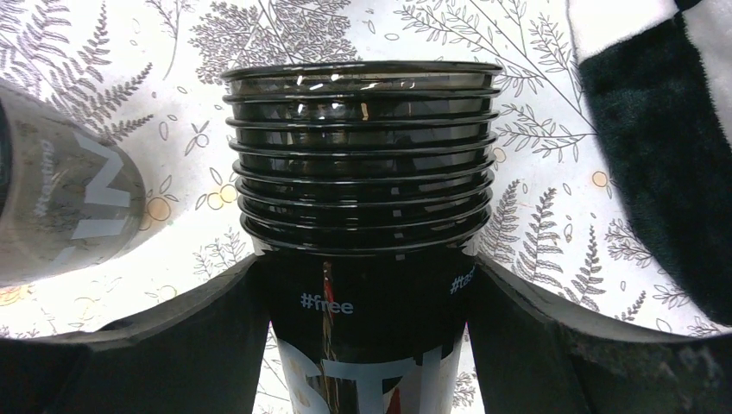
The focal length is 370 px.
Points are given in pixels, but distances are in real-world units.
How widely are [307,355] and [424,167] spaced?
65mm

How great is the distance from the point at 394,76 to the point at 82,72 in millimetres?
199

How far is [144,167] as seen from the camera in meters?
0.193

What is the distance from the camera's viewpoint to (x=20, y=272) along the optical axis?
0.119 metres

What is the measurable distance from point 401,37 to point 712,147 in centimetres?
15.8

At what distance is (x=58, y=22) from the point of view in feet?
0.648

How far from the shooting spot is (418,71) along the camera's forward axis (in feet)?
0.271

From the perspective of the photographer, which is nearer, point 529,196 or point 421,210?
point 421,210

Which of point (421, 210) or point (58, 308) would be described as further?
point (58, 308)

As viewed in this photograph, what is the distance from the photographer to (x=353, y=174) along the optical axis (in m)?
0.087

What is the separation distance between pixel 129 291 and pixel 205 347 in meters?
0.133

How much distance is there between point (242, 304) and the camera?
10.9cm

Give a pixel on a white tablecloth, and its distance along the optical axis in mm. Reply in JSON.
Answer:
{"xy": [552, 216], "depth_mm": 196}

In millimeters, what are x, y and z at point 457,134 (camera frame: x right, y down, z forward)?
(21, -19, 91)

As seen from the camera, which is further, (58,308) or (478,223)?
(58,308)

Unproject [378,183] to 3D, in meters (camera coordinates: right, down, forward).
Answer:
(0.002, -0.006, 0.086)

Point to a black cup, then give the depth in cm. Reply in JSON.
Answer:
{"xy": [362, 224], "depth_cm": 9.0}

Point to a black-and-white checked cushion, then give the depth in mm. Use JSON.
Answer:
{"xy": [656, 172], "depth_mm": 179}

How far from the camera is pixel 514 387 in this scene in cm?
9.2

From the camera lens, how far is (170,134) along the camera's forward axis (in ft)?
0.637
